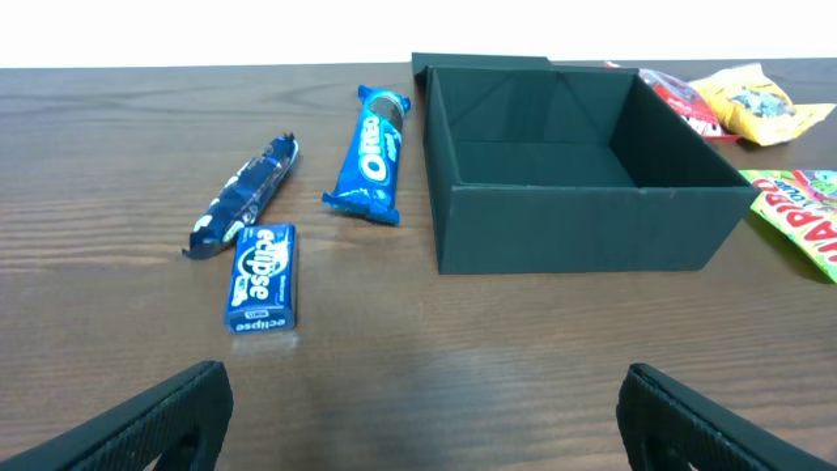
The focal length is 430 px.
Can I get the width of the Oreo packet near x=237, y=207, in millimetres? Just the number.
32
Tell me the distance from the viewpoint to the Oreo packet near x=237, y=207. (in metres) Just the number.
0.310
